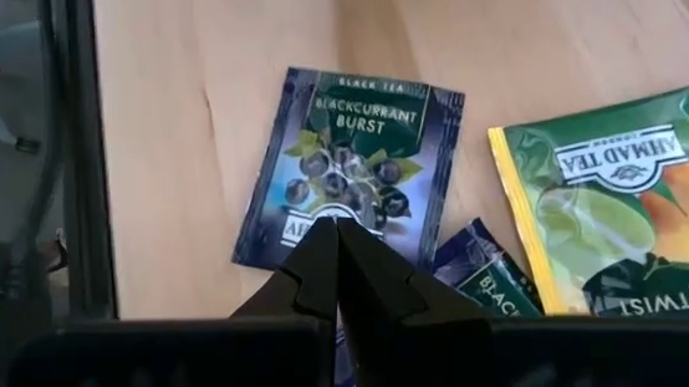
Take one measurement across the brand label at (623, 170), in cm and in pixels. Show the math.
True span ≈ 1.7 cm
Edges: (616, 134), (628, 192)
Span in the image = √((628 - 616)² + (192 - 134)²) = 59 px
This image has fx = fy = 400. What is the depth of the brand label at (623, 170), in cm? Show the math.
Distance from the camera = focal length · true span / span in the image = 400 · 1.7 / 59 = 11.5 cm
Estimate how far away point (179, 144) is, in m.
0.155
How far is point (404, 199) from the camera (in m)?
0.127
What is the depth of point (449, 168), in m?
0.128
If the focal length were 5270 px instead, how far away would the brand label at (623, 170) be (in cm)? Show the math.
Distance from the camera = focal length · true span / span in the image = 5270 · 1.7 / 59 = 151.8 cm
